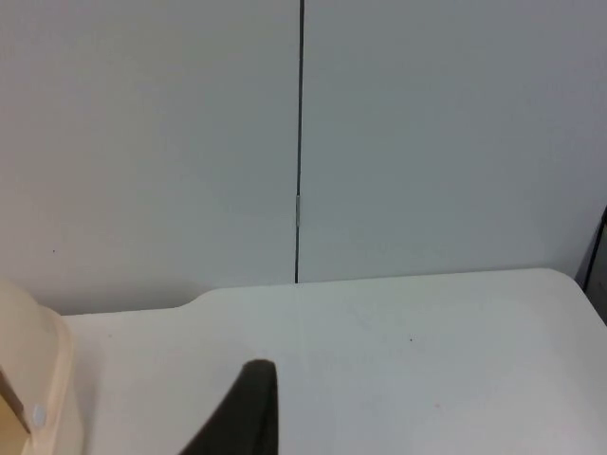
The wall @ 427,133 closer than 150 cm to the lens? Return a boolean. True
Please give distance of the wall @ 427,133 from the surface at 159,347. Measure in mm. approx 391 mm
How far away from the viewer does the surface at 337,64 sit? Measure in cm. It's about 56.0 cm away.
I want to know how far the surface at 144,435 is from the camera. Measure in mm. Around 589 mm.
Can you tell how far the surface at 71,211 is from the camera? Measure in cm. It's roughly 65.0 cm from the lens.
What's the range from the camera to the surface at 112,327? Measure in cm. Depth: 70.4 cm.
